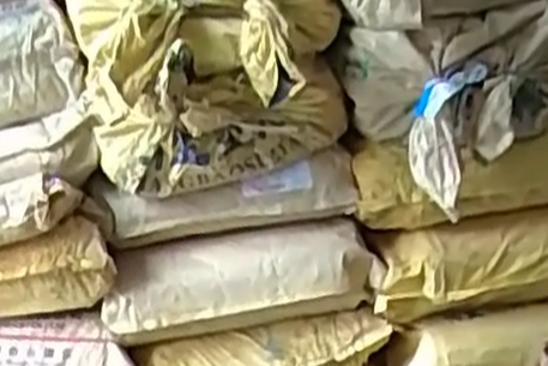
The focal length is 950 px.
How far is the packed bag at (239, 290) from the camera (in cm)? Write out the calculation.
Edge pixels: (100, 314), (378, 267)
Actual size ≈ 43.3 cm
Size in pixels = √((378 − 100)² + (314 − 267)²) = 282 px
Distance from the camera = focal length × actual size / size in pixels = 950 × 43.3 / 282 = 145.9 cm
